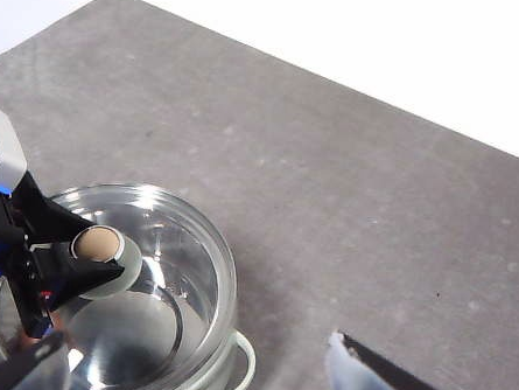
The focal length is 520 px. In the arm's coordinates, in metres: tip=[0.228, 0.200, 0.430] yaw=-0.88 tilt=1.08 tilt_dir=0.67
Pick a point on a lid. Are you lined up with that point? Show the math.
Lid: pixel (180, 257)
Where the gripper would land if it went straight down: below the picture
Error right in the picture ≈ -0.007 m
Error up in the picture ≈ 0.276 m
Picture right, in the arm's axes = (cos(yaw), sin(yaw)) = (cos(-0.88), sin(-0.88)) = (0.637, -0.771)
Picture up, in the arm's axes = (-sin(yaw), cos(yaw)) = (0.771, 0.637)
Move = error right × picture right + error up × picture up = -0.007 × (0.637, -0.771) + 0.276 × (0.771, 0.637) = (0.208, 0.181) m
New position = tip + move = (0.228, 0.200) + (0.208, 0.181) = (0.436, 0.381) m
Distance to move = √(0.208² + 0.181²) = 0.276 m
Lined up (within 0.02 m)? 0.276 ≥ 0.02, so no
